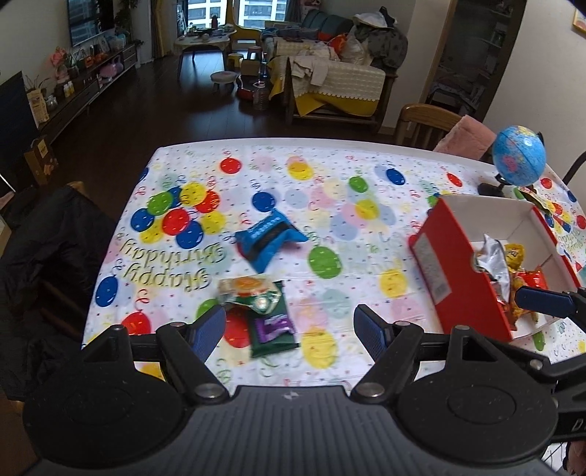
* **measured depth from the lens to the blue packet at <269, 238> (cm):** 33.6
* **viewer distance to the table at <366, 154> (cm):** 55.1
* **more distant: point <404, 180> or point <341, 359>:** point <404, 180>
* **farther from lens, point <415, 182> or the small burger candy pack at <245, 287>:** point <415, 182>
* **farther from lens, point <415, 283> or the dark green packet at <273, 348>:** point <415, 283>
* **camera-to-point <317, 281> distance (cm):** 34.6
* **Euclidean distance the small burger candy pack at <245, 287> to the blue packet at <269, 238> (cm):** 7.9
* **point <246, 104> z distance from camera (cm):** 225.1
